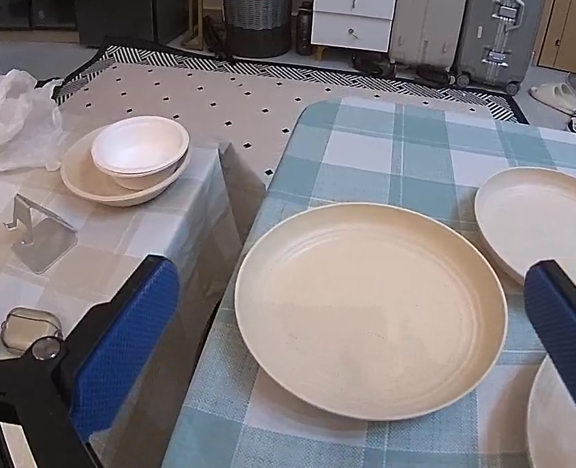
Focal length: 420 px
Less than 160 in from the camera: is that where pixel (x=432, y=46) is? Reply YES or NO.
Answer:
YES
What distance is pixel (x=494, y=347) from the camera at, in inches?
Answer:
It's about 12.3 in away.
I'd like to know which is nearer the camera: pixel (x=453, y=291) or pixel (x=498, y=61).
Answer:
Going with pixel (x=453, y=291).
Pixel (x=355, y=261) vs pixel (x=410, y=174): is the first one farther from the camera? Reply YES or NO.
Answer:
NO
